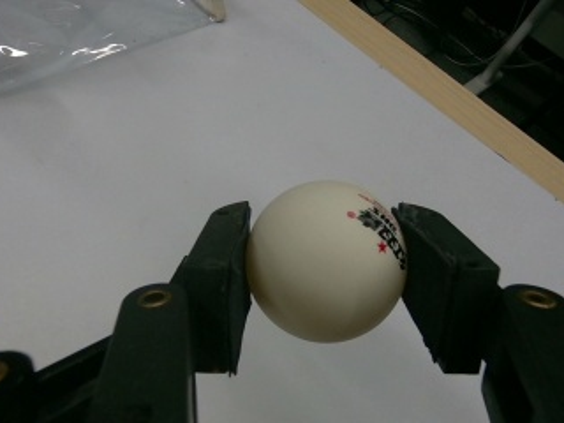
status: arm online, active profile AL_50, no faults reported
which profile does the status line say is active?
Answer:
AL_50
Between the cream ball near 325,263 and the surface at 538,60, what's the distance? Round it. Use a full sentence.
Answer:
The actual distance between the cream ball near 325,263 and the surface at 538,60 is close to 185 cm.
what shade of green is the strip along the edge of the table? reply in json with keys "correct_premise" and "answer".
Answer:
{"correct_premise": false, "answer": "the strip isn't green, it's a light wood colour"}
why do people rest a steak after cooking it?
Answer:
resting lets the juices settle so less runs out when you cut it.
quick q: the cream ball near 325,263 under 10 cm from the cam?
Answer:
Yes
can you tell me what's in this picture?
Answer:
a black gripper is holding a pale ball with dark and red printing over a white surface with a wooden edge, and there's some clear plastic in the top left corner.
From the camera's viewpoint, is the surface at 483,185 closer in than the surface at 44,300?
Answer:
No
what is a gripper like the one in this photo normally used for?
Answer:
grasping and holding things
